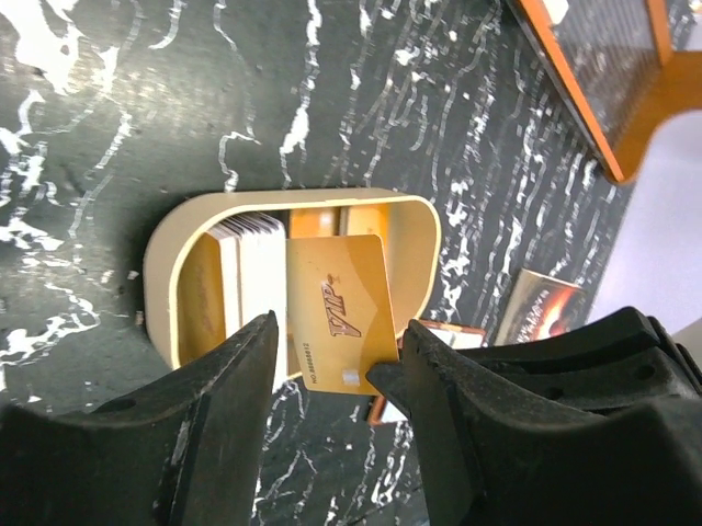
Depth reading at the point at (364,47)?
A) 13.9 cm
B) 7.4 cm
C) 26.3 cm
C)

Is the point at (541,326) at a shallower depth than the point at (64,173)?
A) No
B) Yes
A)

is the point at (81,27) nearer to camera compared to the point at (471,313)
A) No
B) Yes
B)

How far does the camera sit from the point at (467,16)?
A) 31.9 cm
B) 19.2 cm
A)

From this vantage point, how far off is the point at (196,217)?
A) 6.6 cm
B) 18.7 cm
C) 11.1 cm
B)

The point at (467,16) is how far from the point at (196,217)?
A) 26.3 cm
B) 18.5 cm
A)

